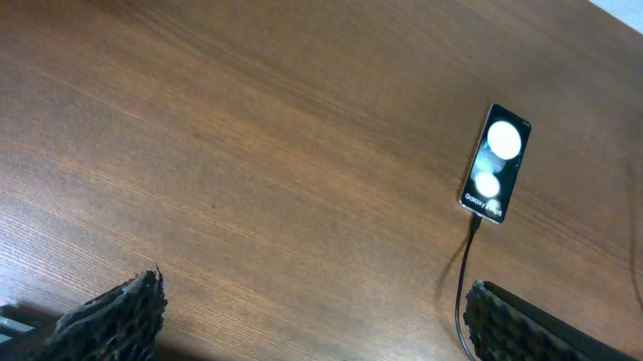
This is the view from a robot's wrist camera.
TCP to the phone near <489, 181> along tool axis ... 33.4 cm.
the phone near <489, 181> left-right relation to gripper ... Right.
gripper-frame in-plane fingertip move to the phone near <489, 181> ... Right 23.2 cm, down 12.5 cm.
